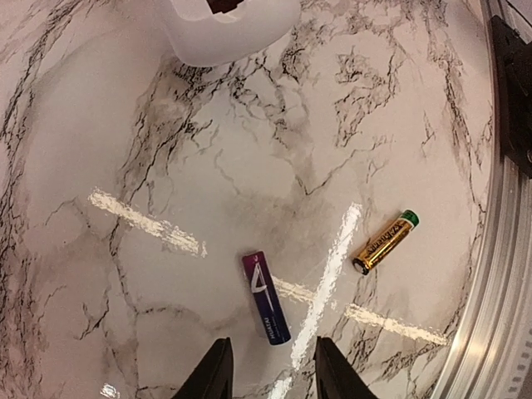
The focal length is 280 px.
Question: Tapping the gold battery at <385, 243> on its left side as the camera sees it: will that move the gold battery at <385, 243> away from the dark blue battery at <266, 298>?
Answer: yes

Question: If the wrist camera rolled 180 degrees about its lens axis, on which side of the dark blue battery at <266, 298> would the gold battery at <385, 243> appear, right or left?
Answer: left

